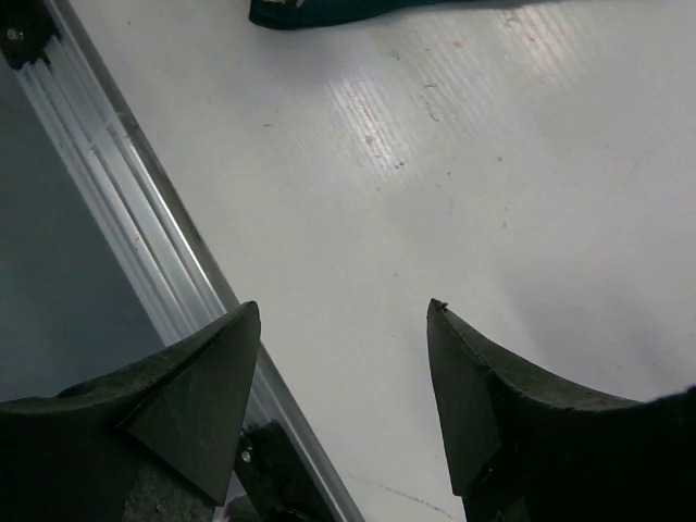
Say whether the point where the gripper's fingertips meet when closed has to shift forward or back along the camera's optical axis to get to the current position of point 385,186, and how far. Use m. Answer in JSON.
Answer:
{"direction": "forward", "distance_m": 0.140}

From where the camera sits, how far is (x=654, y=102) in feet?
0.72

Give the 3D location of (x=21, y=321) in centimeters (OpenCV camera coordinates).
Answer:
(-39.5, 7.4, 49.7)

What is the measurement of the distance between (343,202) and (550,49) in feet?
0.51

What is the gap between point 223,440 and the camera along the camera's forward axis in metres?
0.11

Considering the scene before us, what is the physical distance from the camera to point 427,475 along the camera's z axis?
1.047 ft

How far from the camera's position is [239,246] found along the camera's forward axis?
350 mm

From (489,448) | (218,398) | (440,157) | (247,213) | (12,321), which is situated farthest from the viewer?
(12,321)

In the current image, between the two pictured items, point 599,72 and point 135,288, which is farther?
point 135,288

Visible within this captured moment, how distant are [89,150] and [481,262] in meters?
0.37

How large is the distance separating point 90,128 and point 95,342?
0.727 feet

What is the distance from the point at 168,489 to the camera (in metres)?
0.08

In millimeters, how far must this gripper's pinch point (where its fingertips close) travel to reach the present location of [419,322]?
158

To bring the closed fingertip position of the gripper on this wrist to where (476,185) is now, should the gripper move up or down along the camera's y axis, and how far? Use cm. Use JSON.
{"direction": "up", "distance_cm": 6.4}

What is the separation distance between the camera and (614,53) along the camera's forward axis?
223 mm

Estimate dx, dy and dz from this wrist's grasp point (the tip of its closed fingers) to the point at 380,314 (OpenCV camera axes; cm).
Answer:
(2.2, 2.2, 16.0)

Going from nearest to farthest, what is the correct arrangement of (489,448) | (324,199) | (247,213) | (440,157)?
(489,448) → (440,157) → (324,199) → (247,213)

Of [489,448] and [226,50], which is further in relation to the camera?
[226,50]

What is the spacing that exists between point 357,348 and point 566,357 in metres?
0.14

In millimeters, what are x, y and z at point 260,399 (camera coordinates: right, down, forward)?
(-84, 123, 372)

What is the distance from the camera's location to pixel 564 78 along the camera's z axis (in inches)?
9.22

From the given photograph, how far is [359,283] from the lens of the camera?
12.24 inches

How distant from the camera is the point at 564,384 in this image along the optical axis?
79 mm

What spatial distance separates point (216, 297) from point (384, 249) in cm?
16.3

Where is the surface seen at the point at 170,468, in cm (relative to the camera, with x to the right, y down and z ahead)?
(-3.5, 3.9, 7.9)

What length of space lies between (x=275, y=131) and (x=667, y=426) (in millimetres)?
311
